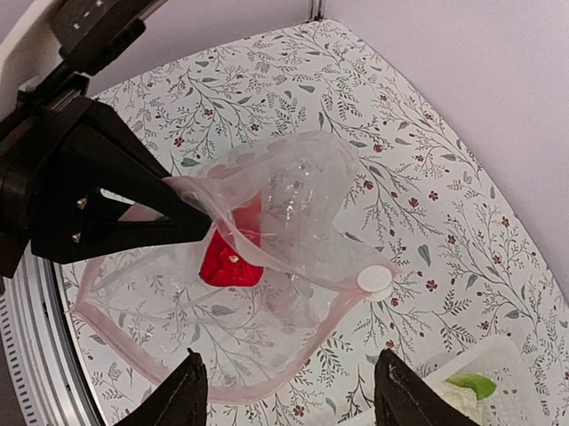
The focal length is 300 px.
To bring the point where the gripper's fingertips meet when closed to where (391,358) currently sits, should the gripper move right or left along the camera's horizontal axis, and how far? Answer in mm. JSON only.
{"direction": "right", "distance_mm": 31}

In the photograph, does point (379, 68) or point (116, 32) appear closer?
point (116, 32)

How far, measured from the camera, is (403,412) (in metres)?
0.067

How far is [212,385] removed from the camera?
1.023ft

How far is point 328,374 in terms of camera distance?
12.68 inches

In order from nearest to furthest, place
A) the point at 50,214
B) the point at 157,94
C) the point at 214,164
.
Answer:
the point at 50,214
the point at 214,164
the point at 157,94

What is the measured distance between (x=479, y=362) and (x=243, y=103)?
20.35 inches

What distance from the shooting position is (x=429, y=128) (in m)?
0.492

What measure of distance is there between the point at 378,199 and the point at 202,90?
1.201 ft

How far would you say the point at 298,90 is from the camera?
519 mm

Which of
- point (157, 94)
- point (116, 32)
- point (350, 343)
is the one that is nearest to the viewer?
point (116, 32)

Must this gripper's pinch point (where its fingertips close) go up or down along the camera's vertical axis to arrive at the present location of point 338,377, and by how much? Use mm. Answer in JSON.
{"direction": "down", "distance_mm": 146}

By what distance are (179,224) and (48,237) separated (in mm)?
62

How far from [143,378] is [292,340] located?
0.637 feet

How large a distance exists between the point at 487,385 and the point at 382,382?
0.289m

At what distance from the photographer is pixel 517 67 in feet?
1.049

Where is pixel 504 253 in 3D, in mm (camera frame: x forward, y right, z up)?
(391, 346, -67)

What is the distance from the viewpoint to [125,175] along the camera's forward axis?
0.106 metres

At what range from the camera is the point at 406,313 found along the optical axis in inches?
13.97

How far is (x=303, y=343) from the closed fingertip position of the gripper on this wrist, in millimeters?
263

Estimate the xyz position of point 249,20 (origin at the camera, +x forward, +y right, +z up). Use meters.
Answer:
(0.615, -0.086, 0.449)

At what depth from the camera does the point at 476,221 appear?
41.4 cm

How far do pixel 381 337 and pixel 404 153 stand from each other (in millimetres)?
290

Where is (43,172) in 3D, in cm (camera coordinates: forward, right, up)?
(7.9, -8.1, 1.3)

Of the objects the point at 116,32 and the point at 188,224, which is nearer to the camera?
the point at 116,32

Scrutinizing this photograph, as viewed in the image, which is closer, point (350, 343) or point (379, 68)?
point (350, 343)

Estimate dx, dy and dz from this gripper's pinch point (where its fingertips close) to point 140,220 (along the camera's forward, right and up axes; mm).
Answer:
(43, -72, 48)
